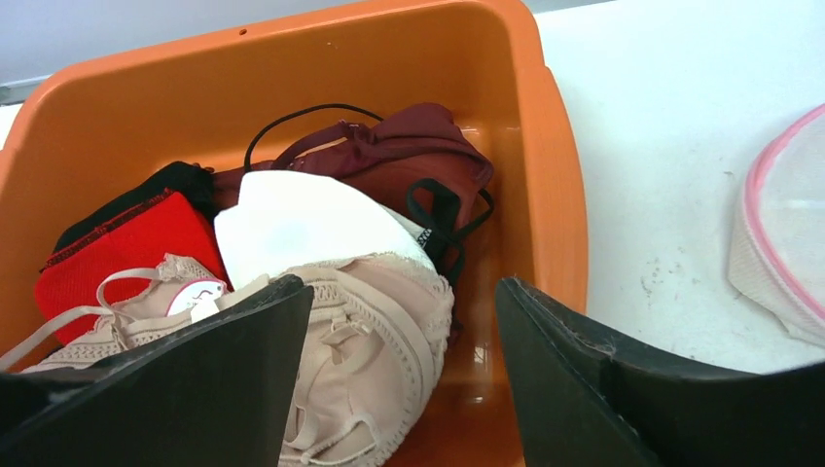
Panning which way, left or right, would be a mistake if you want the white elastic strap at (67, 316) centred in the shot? right
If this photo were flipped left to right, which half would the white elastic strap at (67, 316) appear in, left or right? right
